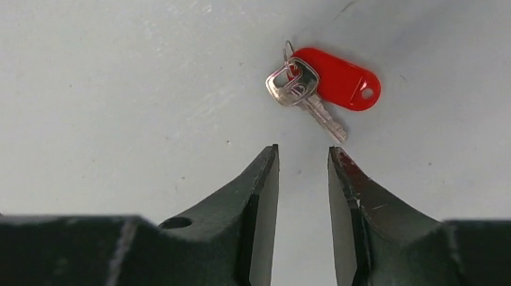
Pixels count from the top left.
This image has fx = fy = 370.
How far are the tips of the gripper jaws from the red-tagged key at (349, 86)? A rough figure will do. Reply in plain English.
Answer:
Estimated at 51 millimetres.
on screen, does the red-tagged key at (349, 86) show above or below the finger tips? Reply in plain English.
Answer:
In the picture, the red-tagged key at (349, 86) is above the finger tips.
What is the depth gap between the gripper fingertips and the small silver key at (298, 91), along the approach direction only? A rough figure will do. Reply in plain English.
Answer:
44 millimetres or so.
